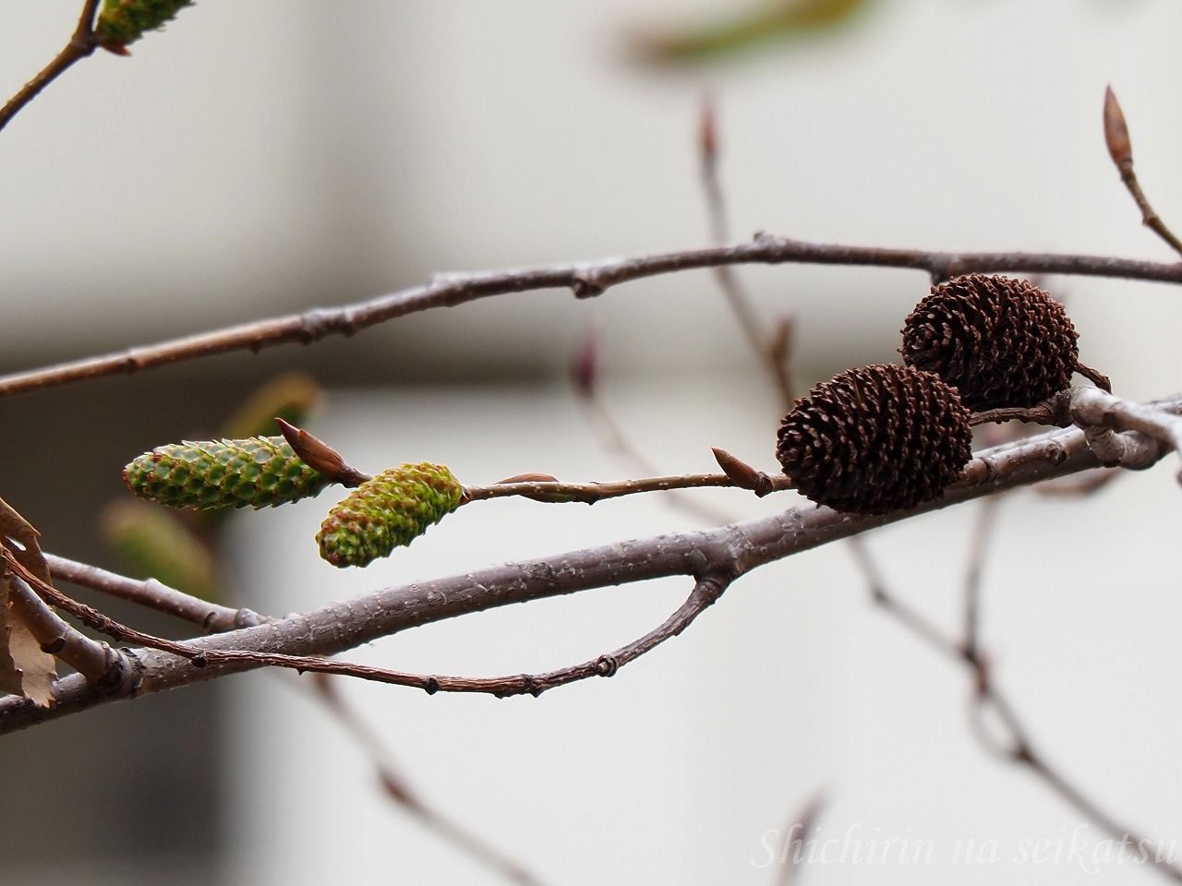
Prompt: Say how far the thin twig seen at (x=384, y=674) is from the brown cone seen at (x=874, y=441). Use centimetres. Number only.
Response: 5.4

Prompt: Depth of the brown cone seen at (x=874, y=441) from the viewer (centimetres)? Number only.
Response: 18.5

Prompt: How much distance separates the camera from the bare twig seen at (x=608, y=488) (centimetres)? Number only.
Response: 19.7

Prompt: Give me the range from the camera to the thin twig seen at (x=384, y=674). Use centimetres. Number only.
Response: 19.0

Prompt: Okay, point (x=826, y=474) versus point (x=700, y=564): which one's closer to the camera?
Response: point (x=826, y=474)

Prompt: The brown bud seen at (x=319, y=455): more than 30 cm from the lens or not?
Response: No.

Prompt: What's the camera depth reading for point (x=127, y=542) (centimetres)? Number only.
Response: 29.1

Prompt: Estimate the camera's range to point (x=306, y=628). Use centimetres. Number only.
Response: 20.7

